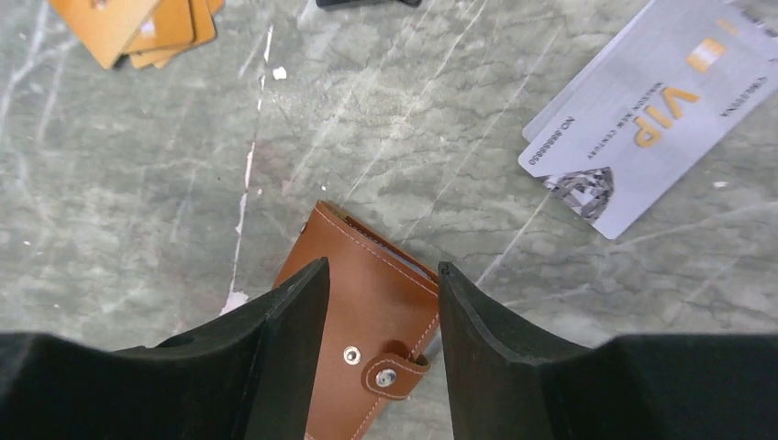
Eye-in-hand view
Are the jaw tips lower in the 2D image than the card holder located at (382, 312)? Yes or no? No
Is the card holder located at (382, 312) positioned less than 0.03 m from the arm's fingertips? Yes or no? No
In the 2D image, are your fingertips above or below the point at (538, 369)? Above
